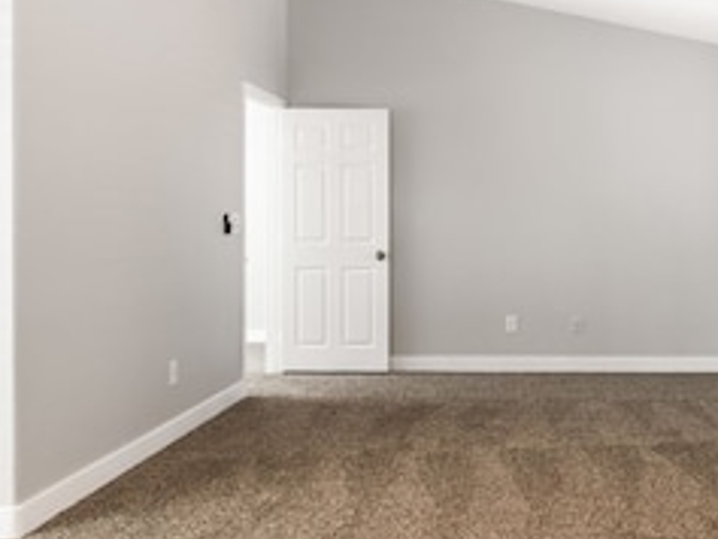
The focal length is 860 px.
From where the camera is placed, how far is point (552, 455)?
4.17 metres

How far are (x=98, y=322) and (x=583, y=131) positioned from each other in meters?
4.11

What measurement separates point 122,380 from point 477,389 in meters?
2.64

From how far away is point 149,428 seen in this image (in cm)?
447

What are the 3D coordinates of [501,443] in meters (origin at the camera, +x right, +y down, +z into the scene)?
(0.77, 0.92, 4.44)

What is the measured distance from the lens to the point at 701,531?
119 inches

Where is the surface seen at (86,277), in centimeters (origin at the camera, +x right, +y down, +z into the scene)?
(-110, 3, 386)

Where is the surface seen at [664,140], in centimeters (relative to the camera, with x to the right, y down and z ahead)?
(244, -102, 649)

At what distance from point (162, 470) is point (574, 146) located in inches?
159

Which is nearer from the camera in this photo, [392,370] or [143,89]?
[143,89]

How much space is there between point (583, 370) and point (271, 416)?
2622mm

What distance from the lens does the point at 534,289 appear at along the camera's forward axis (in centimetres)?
668

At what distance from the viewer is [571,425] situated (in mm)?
4811

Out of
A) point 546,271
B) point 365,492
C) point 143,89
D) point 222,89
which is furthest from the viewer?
point 546,271

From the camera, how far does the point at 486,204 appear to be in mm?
6713

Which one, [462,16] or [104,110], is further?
[462,16]

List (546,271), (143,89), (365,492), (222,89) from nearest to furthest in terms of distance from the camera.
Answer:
(365,492)
(143,89)
(222,89)
(546,271)

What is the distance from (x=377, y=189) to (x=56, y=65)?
11.1 feet

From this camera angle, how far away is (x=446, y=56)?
6.74 metres

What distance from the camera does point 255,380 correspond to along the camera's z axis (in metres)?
6.60

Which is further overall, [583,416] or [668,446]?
[583,416]

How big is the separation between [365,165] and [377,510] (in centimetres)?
373

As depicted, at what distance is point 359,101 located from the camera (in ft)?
22.5
